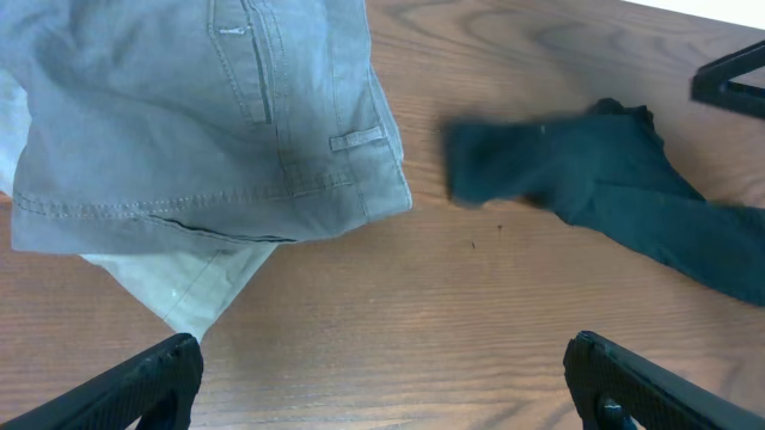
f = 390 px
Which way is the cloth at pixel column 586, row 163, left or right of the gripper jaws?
Easy: right.

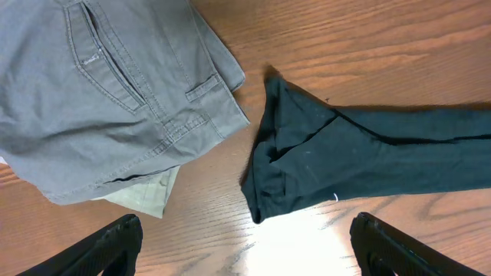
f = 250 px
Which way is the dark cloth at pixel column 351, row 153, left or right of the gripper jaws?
Easy: right.

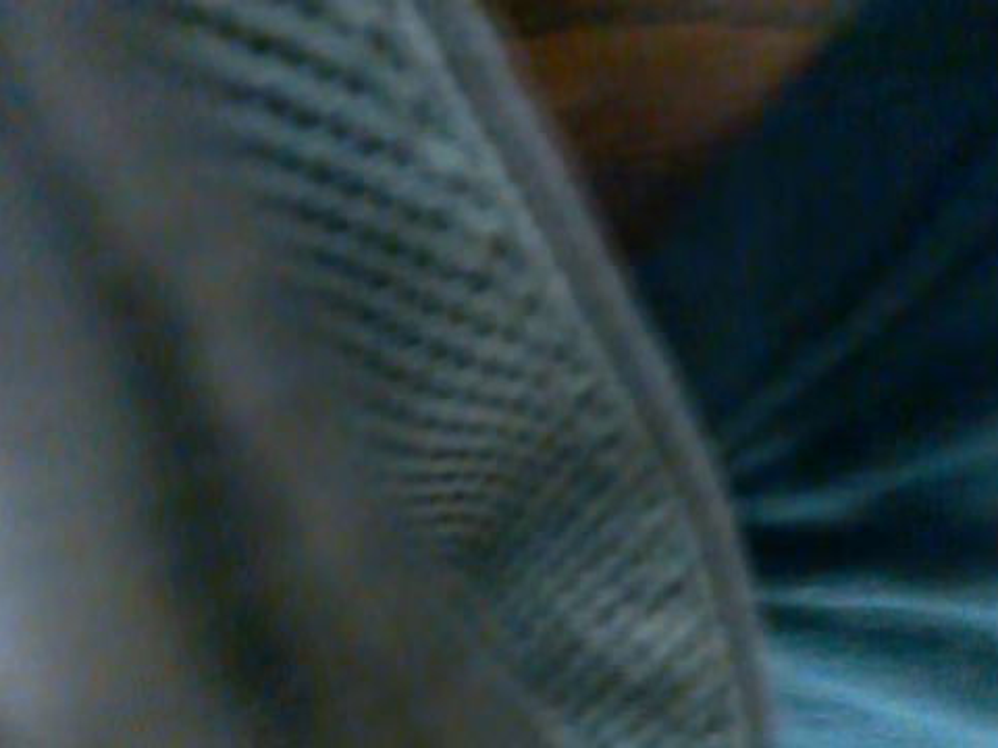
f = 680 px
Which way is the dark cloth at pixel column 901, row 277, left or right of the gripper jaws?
Easy: right.

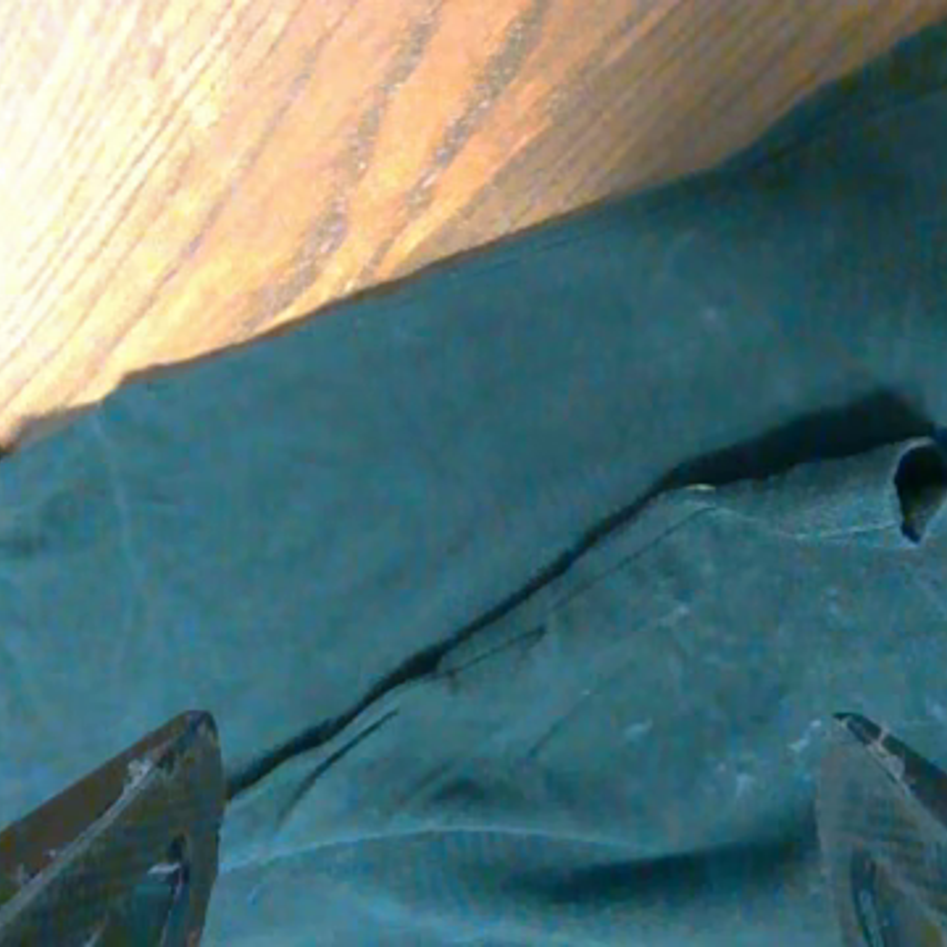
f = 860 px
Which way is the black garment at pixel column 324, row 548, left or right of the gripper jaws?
Easy: left.

